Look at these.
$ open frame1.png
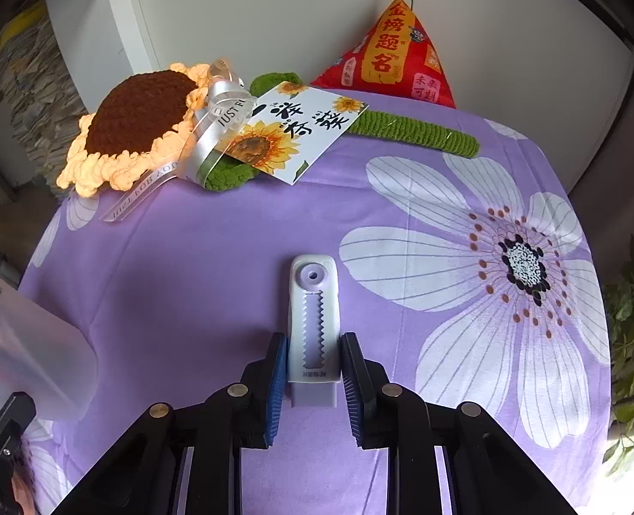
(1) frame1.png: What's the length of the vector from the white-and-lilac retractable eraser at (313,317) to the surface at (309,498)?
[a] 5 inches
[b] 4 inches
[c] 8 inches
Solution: [b] 4 inches
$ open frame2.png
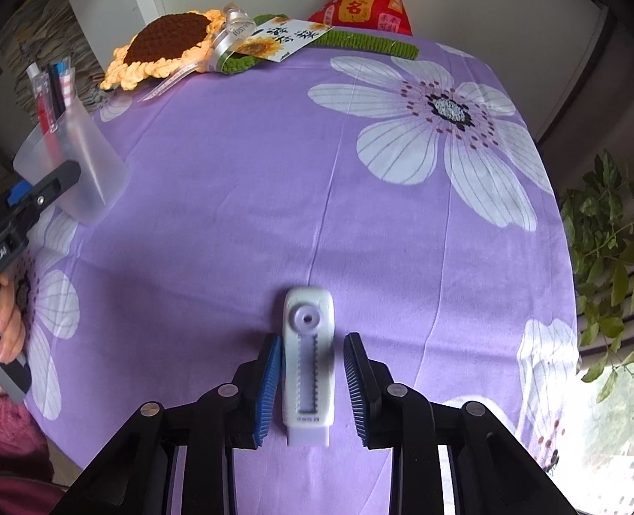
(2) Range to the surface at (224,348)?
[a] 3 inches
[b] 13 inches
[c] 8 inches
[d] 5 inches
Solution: [d] 5 inches
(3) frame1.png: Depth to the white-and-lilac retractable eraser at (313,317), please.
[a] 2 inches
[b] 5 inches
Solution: [b] 5 inches
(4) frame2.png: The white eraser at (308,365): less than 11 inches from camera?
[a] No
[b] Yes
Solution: [b] Yes
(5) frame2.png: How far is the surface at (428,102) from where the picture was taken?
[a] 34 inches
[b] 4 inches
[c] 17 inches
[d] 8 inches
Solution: [d] 8 inches
